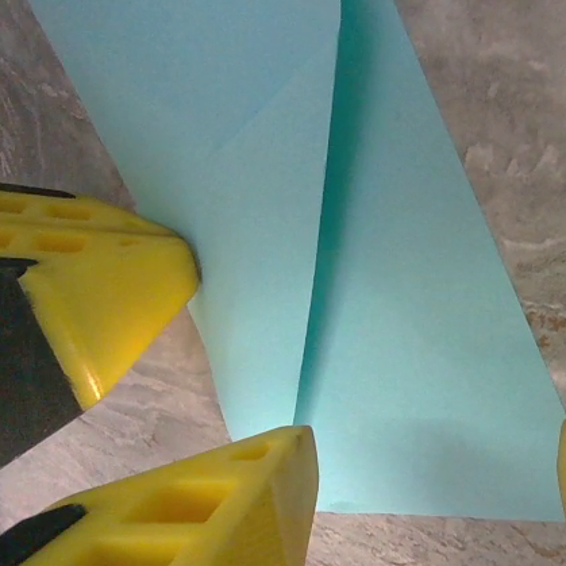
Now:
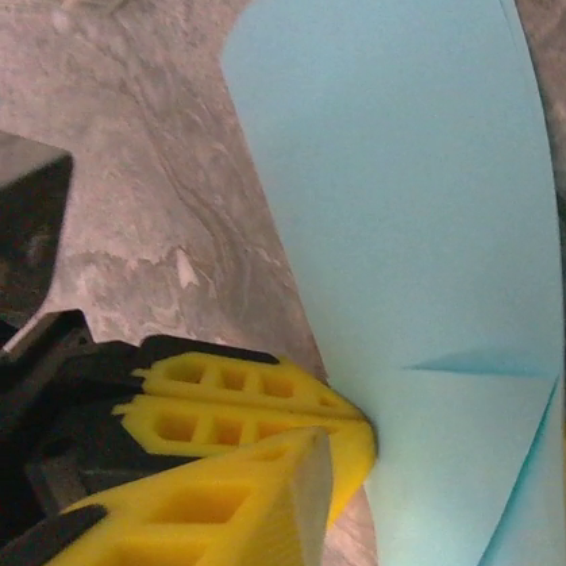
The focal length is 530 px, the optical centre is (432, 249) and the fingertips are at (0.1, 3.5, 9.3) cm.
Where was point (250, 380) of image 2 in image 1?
[33, 207]
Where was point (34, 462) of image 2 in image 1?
out of view
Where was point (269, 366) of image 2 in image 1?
[61, 199]
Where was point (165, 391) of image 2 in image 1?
out of view
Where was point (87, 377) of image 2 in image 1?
out of view
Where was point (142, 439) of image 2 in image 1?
out of view
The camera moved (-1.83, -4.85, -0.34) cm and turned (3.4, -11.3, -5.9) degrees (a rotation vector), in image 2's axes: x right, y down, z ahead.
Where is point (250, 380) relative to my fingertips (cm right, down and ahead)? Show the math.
Same point in image 1: (33, 207)
Lens distortion: small
With the camera's turn undone = (33, 207) rotated by (-3.4, 11.3, 5.9) degrees = (182, 211)
Disparity in y = 211 − 380 = -169 px
Pixels from centre = 211 − 249 = -38 px
Depth = (focal length × move down − pixels from centre × move ahead) / disparity = (530 × (-4.85) − (-38) × (-0.34)) / (-169) = (-2570.5 − 12.92) / (-169) = -2583.42 / (-169) = 15.3 cm
Right of the camera = (x − centre x) × depth / focal length = (250 − 432) × 15.3 / 530 = -5.3 cm
Down from the camera = (y − centre y) × depth / focal length = (380 − 249) × 15.3 / 530 = 3.8 cm
From the fingertips = (right, down, depth) − fingertips = (-5.3, 3.8, 15.3) − (0.1, 3.5, 9.3) = (-5.4, 0.3, 6.0) cm
Would closing now pinch that exact spot? no
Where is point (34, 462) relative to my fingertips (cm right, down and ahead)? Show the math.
Same point in image 1: out of view, so can't triangulate
Depth by eye ≈ 11.1 cm
Right of the camera ≈ -8.5 cm
Down from the camera ≈ 4.5 cm
From the fingertips = (right, down, depth) − fingertips = (-8.5, 4.5, 11.1) − (0.1, 3.5, 9.3) = (-8.6, 1.0, 1.8) cm
Would closing now pinch that exact spot? no
